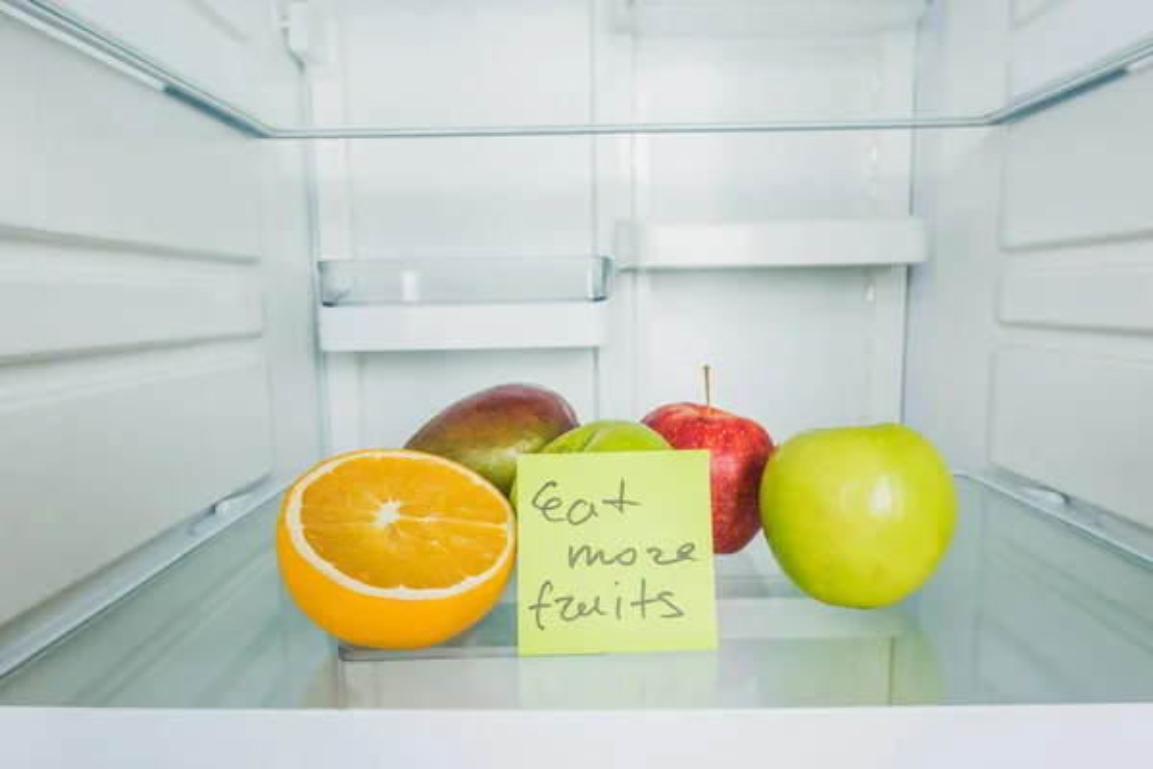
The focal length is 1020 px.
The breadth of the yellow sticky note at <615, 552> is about 7.6 centimeters.
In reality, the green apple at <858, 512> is 7.8 centimeters wide.
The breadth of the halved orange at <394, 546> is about 9.0 centimeters.
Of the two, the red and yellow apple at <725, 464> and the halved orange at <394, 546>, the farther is the red and yellow apple.
